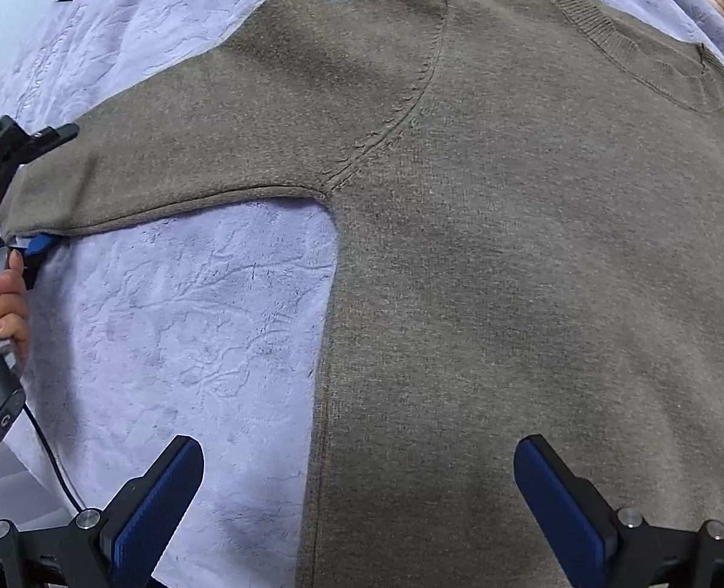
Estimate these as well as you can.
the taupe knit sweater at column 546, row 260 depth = 15 cm.
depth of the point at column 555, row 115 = 16 cm.
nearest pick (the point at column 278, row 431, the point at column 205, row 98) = The point at column 278, row 431.
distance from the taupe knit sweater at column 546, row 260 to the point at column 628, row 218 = 5 cm.
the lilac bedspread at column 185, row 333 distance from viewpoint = 18 cm.
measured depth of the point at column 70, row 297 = 21 cm.
